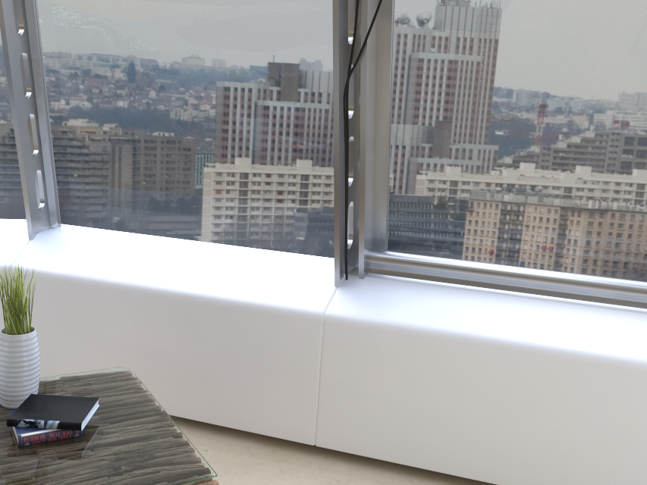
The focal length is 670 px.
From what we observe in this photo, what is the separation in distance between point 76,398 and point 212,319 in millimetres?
830

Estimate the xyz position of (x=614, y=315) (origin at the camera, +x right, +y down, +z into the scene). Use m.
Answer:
(1.14, 0.29, 2.68)

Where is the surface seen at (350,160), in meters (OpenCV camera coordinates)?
(0.12, -0.35, 2.89)

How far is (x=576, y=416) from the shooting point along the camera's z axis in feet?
8.26

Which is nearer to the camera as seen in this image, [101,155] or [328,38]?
[328,38]

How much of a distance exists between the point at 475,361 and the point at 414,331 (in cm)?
25

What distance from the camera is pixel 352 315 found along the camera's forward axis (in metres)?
2.72

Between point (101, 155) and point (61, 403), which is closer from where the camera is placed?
point (61, 403)

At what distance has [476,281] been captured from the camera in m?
2.88

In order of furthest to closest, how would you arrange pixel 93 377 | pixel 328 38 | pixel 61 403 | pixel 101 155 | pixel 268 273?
pixel 101 155 → pixel 268 273 → pixel 328 38 → pixel 93 377 → pixel 61 403

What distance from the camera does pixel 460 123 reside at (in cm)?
277

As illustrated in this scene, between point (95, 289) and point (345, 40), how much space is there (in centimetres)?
156

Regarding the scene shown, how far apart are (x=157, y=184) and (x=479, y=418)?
187 centimetres

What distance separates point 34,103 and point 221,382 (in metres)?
1.67

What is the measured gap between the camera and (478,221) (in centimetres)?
294

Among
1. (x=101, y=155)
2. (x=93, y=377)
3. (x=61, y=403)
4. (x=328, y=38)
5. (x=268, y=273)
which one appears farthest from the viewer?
(x=101, y=155)

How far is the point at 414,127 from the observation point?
2836mm

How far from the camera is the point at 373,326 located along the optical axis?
2679mm

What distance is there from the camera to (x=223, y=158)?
10.4ft

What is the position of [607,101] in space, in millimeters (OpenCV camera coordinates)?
(1074, -534, 2581)

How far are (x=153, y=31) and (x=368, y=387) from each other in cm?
182

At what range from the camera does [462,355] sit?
2600 mm
